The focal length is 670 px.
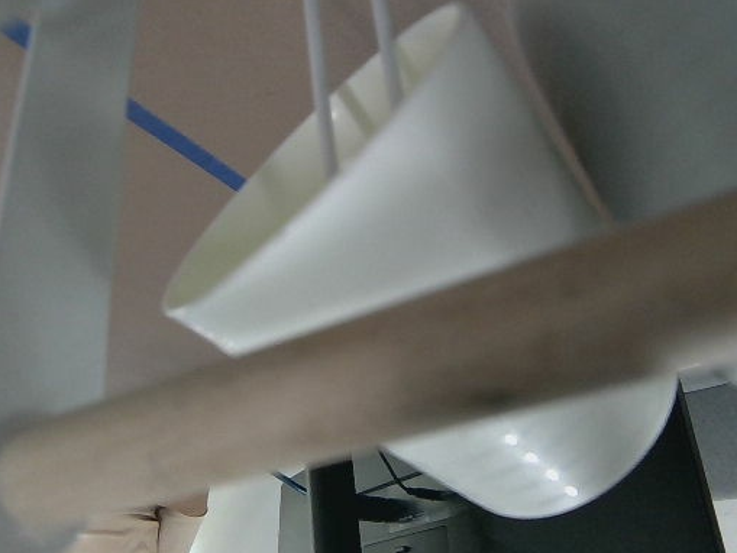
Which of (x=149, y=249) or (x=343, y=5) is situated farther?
(x=149, y=249)

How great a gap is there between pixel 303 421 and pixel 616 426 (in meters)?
0.073

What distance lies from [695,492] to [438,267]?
367 millimetres

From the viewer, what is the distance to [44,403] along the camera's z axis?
93 millimetres

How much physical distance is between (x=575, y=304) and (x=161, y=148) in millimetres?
266

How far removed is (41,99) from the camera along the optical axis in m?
0.112

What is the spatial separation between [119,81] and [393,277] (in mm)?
72

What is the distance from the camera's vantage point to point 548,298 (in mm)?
54

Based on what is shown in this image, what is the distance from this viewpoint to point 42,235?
0.336 ft

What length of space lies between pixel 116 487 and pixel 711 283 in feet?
0.205

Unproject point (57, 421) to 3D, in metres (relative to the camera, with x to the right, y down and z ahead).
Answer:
(-0.037, 0.017, 0.081)

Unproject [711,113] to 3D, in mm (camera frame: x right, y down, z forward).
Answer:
(61, -29, 117)

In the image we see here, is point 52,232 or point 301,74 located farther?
point 301,74

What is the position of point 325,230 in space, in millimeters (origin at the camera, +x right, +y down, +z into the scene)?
(-6, -6, 90)

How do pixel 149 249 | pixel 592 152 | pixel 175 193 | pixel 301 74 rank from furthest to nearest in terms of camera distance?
1. pixel 149 249
2. pixel 175 193
3. pixel 301 74
4. pixel 592 152

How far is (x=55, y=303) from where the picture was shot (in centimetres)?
10.0

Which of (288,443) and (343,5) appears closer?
(288,443)

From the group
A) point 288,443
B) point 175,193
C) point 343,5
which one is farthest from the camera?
point 175,193

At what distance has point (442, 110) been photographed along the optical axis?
3.60 inches

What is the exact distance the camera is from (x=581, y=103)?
14.4 centimetres

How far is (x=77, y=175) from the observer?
113 millimetres

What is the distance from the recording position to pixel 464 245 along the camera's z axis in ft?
0.314
